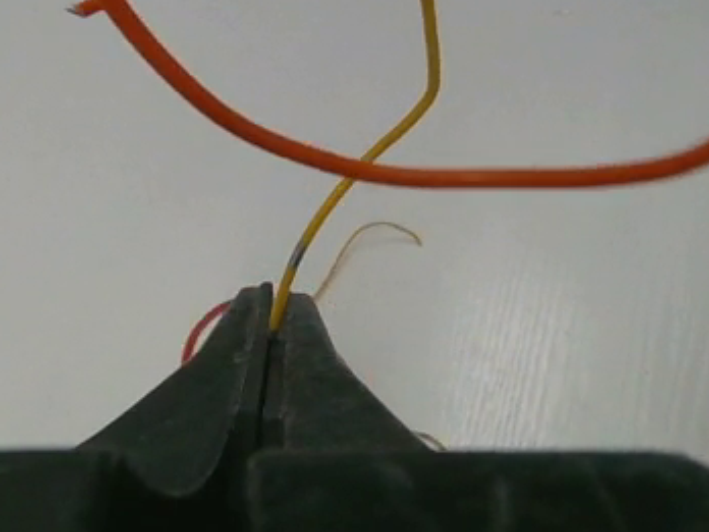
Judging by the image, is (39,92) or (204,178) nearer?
(204,178)

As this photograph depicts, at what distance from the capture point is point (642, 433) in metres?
0.292

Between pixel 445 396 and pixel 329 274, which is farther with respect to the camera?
pixel 329 274

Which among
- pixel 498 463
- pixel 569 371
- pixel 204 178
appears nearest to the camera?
pixel 498 463

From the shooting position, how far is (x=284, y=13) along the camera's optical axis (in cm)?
43.2

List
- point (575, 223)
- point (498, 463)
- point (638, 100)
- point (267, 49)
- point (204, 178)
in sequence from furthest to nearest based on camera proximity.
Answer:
1. point (267, 49)
2. point (204, 178)
3. point (638, 100)
4. point (575, 223)
5. point (498, 463)

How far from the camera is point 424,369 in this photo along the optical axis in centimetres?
31.9

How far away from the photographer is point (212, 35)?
0.436 metres

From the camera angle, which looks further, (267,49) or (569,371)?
(267,49)

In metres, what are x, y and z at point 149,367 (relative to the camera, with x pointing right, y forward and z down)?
(-0.089, 0.345, 0.044)

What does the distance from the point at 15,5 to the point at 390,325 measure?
1.114 ft

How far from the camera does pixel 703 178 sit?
13.12 inches

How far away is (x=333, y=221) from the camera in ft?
1.185

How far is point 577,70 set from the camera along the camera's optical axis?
372 millimetres

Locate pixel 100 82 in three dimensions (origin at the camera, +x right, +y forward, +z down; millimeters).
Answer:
(-143, 438, -104)

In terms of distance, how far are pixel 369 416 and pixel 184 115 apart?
0.350 meters

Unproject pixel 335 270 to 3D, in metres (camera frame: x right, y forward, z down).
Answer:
(-0.009, 0.349, 0.001)

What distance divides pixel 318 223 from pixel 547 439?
0.133 m

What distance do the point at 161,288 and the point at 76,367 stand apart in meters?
0.052

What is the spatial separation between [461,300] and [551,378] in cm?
4.7

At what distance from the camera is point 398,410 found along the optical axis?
12.36 inches

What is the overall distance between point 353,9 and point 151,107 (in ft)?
0.396

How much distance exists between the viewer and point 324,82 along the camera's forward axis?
0.401 meters
